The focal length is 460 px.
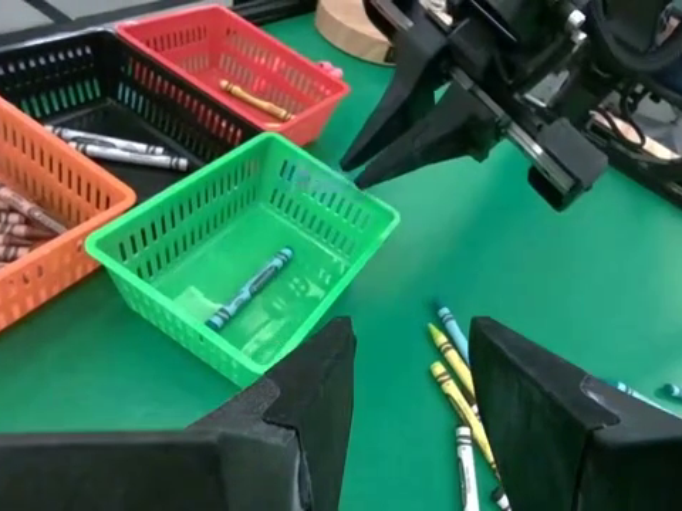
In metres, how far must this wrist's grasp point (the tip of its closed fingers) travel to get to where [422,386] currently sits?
0.203

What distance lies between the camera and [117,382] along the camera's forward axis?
0.810 feet

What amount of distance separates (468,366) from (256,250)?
16.8cm

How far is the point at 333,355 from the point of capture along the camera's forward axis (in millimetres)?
84

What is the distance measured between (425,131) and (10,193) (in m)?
0.242

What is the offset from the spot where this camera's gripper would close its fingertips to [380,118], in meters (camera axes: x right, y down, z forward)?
(0.005, -0.096, 0.147)

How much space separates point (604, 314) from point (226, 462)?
434 millimetres

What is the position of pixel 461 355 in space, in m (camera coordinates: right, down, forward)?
(0.085, 0.070, 0.319)

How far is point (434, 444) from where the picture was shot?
27.3 cm

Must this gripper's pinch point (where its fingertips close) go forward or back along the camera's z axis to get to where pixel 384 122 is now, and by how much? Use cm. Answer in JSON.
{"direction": "forward", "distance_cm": 14.7}

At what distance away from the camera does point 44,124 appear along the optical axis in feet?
1.111

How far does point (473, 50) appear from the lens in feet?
0.786

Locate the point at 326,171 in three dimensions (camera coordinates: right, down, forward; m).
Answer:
(-0.010, -0.058, 0.318)

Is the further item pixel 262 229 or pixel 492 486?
pixel 262 229

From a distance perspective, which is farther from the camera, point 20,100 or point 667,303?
point 667,303

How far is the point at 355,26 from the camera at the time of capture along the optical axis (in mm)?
553

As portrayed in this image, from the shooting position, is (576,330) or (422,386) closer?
(422,386)

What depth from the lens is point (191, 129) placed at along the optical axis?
357 mm

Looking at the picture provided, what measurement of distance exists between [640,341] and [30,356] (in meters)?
0.445

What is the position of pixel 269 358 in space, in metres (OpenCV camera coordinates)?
(-0.042, 0.061, 0.277)

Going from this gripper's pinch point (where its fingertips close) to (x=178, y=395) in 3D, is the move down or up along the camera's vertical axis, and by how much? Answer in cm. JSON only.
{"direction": "down", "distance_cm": 5.5}

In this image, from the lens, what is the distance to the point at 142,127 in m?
0.369

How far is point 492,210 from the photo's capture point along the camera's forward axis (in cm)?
44.3

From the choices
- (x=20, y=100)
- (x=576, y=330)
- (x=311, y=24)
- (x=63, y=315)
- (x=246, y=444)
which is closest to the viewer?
(x=246, y=444)

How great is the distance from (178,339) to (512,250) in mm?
295

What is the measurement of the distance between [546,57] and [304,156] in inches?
6.36

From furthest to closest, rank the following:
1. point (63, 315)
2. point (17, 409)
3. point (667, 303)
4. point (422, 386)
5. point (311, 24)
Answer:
point (311, 24) > point (667, 303) > point (422, 386) > point (63, 315) > point (17, 409)
